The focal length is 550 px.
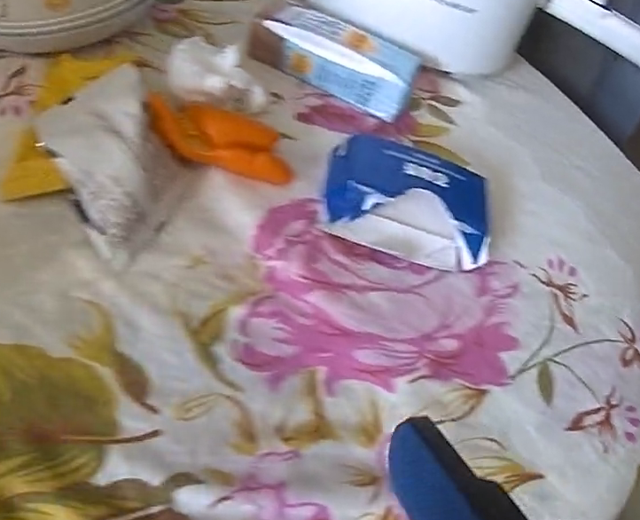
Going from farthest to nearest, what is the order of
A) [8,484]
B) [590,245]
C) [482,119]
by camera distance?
[482,119] > [590,245] > [8,484]

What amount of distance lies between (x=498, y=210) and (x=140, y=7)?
287 mm

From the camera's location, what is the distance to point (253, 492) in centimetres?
21.6

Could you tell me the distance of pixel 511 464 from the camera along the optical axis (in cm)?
25.1

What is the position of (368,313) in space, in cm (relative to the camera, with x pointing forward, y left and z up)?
(28.0, -2.5, -2.7)

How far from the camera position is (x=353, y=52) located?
0.354 meters

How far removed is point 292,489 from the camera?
22.1 centimetres

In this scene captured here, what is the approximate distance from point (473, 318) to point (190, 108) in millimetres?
201

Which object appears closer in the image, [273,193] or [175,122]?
[175,122]

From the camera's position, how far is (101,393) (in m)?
0.220

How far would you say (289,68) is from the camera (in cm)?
37.8

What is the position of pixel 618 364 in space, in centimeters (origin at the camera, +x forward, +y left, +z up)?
(30.9, -19.7, -6.2)

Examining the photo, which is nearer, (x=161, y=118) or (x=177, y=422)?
(x=177, y=422)

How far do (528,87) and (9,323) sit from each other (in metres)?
0.473

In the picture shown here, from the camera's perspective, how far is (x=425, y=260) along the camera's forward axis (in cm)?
30.9

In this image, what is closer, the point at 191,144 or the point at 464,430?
the point at 464,430

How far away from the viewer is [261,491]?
217mm

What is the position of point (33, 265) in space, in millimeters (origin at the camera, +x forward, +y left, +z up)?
(245, 142, -3)

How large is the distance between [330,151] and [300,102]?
5.0 centimetres

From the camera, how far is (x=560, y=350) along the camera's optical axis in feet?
0.989

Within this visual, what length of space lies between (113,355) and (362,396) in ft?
0.390

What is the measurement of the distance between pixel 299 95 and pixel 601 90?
16.49 inches

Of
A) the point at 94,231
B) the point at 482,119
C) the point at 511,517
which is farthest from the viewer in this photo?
the point at 482,119
